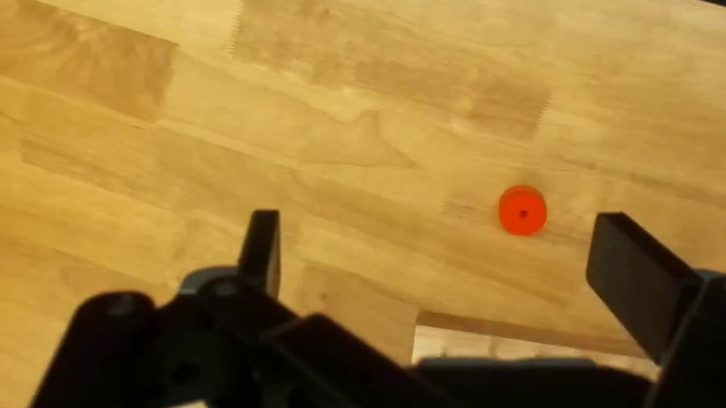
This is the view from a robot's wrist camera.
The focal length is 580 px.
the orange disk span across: 0.036 m
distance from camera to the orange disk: 0.474 m
